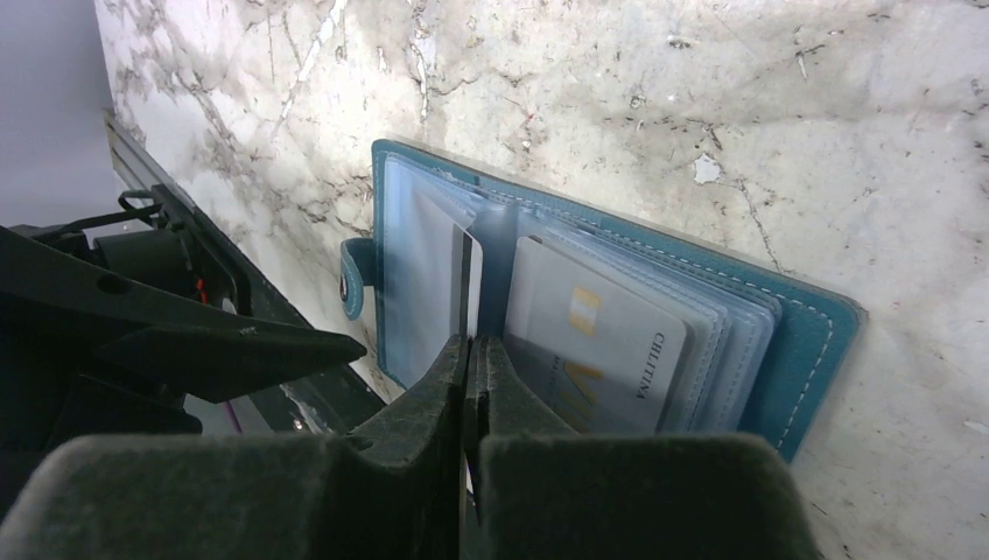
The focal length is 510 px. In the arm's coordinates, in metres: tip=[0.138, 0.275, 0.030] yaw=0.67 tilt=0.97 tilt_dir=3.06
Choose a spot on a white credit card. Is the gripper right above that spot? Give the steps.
White credit card: pixel (595, 343)
Going straight down, the gripper lands at: (521, 328)
Gap right in the image ≈ 0.037 m
Gap up in the image ≈ 0.009 m, ignoring height (the point only appears below the landing spot because of the viewpoint)
Image right, in the arm's axes = (cos(yaw), sin(yaw)) = (cos(0.67), sin(0.67)) = (0.784, 0.621)
Image up, in the arm's axes = (-sin(yaw), cos(yaw)) = (-0.621, 0.784)
Move = gap right · image right + gap up · image up = 0.037 · (0.784, 0.621) + 0.009 · (-0.621, 0.784) = (0.023, 0.030) m
Target = tip + move = (0.138, 0.275) + (0.023, 0.030) = (0.161, 0.305) m
Length of the move = √(0.023² + 0.030²) = 0.038 m
Lined up (within 0.02 m)? 0.038 ≥ 0.02, so no
